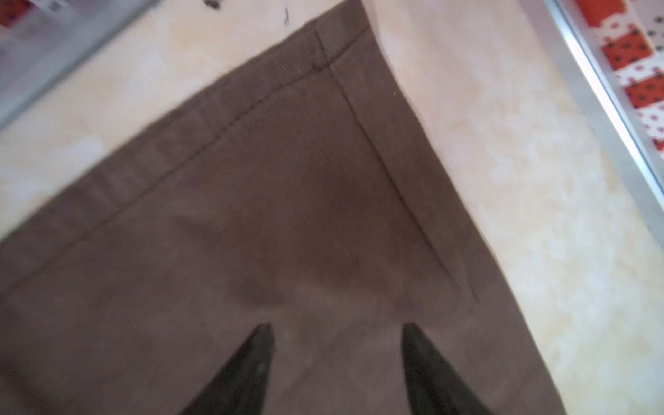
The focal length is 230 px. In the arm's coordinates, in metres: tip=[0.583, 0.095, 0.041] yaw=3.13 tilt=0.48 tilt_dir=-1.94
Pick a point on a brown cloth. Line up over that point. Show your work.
Brown cloth: at (277, 208)
Spot straight below the gripper: (328, 313)
Offset right in the picture ≈ -0.024 m
Offset up in the picture ≈ 0.049 m
Picture right, in the arm's axes = (cos(yaw), sin(yaw)) = (cos(3.13), sin(3.13)) = (-1.000, 0.012)
Picture up, in the arm's axes = (-sin(yaw), cos(yaw)) = (-0.012, -1.000)
Move = offset right × picture right + offset up × picture up = -0.024 × (-1.000, 0.012) + 0.049 × (-0.012, -1.000) = (0.023, -0.049) m
New position = tip + move = (0.583, 0.095) + (0.023, -0.049) = (0.606, 0.046) m
Distance to move = √(0.023² + (-0.049)²) = 0.054 m
Already lined up (within 0.02 m)? 0.054 ≥ 0.02, so no
